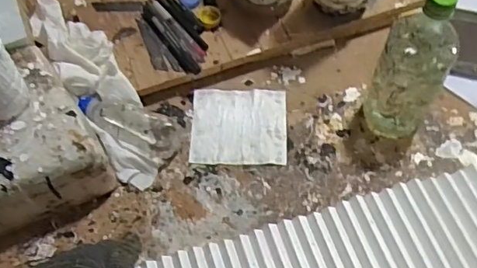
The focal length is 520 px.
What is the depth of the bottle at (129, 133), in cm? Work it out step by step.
Opposite edges: (78, 104), (180, 144)
True span ≈ 14.0 cm
Span in the image = √((180 - 78)² + (144 - 104)²) = 110 px
Distance = focal length × true span / span in the image = 520 × 14.0 / 110 = 66.2 cm
